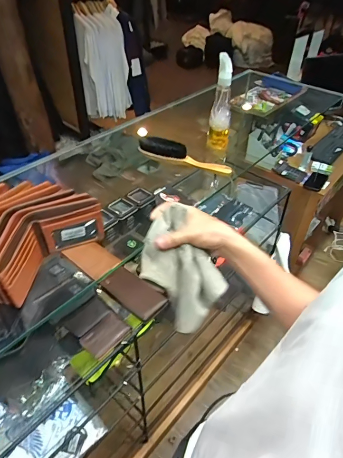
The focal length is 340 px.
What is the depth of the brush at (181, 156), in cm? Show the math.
Edge pixels: (138, 146), (232, 169)
True span parallel to the image plane ≈ 23.2 cm
Span in the image = √((232 - 138)² + (169 - 146)²) = 97 px
Depth = focal length · true span / span in the image = 340 · 23.2 / 97 = 81.3 cm
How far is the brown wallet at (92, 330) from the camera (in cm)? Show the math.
Edge pixels: (79, 307), (115, 347)
True span parallel to the image plane ≈ 12.9 cm
Span in the image = √((115 - 79)² + (347 - 307)²) = 54 px
Depth = focal length · true span / span in the image = 340 · 12.9 / 54 = 81.2 cm
